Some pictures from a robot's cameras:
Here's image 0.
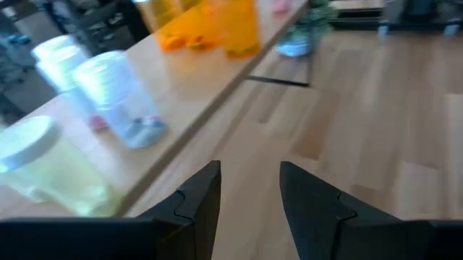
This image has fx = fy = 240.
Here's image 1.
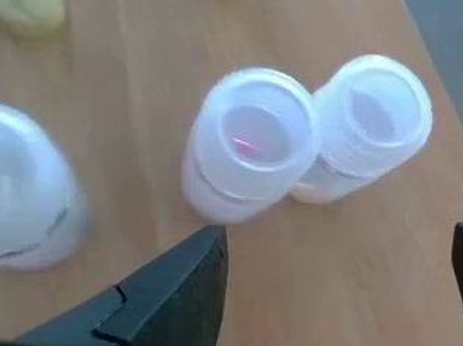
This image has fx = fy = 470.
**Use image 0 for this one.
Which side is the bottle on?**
left

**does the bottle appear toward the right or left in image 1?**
right

